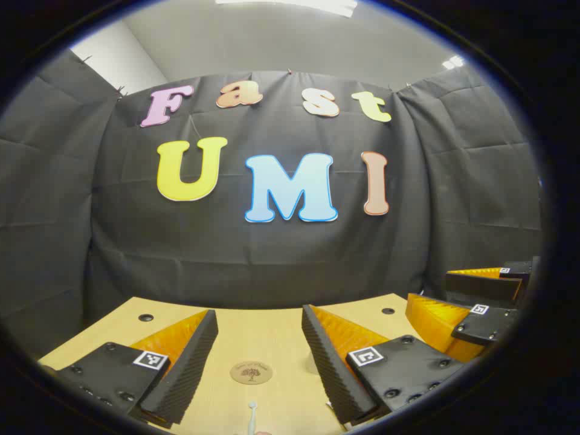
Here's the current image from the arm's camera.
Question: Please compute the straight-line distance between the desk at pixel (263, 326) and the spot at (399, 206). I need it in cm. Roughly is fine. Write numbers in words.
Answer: Sixty-three centimetres.

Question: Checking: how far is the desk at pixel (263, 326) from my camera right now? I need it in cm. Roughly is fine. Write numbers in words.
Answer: Thirty-eight centimetres.

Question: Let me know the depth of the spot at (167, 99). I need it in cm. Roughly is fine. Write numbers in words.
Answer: Fifty-three centimetres.

